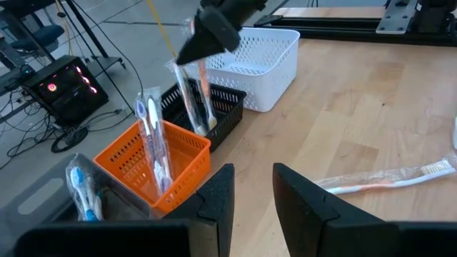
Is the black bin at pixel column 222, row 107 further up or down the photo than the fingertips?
up
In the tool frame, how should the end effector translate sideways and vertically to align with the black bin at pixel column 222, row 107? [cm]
left by 2.6 cm; down by 4.8 cm
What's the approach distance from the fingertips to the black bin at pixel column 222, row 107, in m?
about 0.311 m
